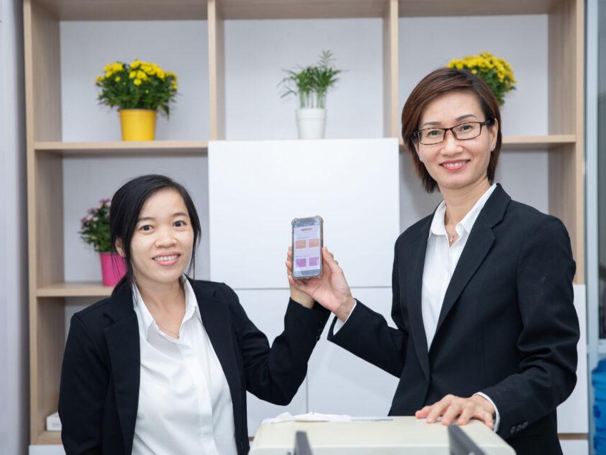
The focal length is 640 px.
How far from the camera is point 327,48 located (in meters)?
3.01

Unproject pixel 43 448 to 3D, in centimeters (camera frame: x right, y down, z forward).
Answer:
(-105, 89, 261)

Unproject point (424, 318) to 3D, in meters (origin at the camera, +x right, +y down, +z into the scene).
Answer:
(0.28, 0.21, 1.46)

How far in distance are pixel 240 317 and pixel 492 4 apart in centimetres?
191

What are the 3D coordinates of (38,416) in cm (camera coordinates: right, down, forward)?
(-108, 77, 262)

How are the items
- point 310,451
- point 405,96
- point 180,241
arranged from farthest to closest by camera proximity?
point 405,96
point 180,241
point 310,451

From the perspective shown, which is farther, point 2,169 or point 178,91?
point 178,91

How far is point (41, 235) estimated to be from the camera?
2.74 meters

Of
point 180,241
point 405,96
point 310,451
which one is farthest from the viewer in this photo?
point 405,96

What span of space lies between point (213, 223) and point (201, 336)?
0.99 m

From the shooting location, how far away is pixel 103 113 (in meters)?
3.04

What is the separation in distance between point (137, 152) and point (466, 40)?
1607 millimetres

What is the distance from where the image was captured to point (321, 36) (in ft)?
9.89

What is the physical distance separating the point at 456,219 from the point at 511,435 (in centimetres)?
50

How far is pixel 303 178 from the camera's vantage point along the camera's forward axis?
2.56 m

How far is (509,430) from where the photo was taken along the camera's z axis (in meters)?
1.17

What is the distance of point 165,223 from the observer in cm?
159

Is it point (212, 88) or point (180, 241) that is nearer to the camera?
point (180, 241)

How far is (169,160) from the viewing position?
3042mm

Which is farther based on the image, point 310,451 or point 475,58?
point 475,58

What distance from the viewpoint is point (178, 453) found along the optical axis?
4.94 ft

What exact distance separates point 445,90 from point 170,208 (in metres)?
0.72

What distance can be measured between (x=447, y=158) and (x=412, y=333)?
41 cm
